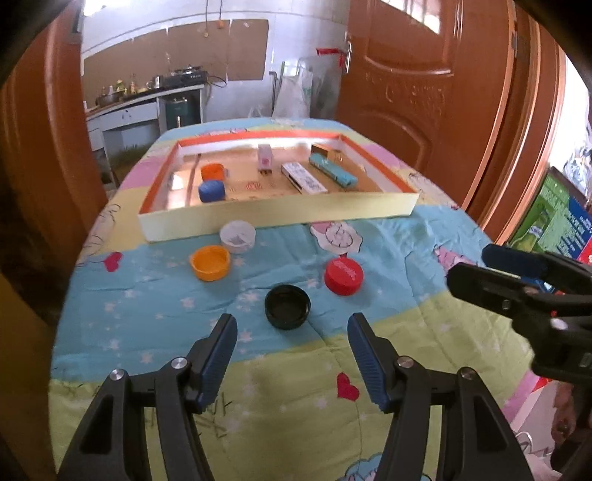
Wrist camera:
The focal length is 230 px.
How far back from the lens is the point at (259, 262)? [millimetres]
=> 182 mm
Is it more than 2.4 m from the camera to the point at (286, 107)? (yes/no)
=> no
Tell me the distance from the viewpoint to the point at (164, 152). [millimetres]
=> 353 mm
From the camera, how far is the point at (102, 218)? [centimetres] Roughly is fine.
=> 20 cm
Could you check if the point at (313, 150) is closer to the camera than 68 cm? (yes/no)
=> yes
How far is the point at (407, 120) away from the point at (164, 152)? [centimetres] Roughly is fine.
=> 75 cm
